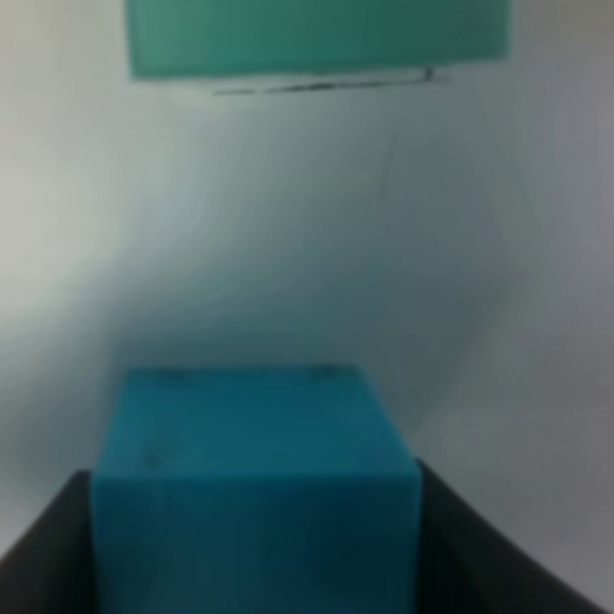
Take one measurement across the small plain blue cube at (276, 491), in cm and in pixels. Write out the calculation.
Physical size ≈ 4.3 cm
Opposite edges: (92, 491), (420, 491)
Size in pixels = 420 - 92 = 328 px
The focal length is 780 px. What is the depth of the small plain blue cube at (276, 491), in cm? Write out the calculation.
Distance = focal length * physical size / size in pixels = 780 * 4.3 / 328 = 10.2 cm
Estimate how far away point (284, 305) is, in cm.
12.6
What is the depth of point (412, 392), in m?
0.129
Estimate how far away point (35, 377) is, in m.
0.128
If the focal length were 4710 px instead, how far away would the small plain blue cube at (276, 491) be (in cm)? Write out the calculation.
Distance = focal length * physical size / size in pixels = 4710 * 4.3 / 328 = 61.7 cm
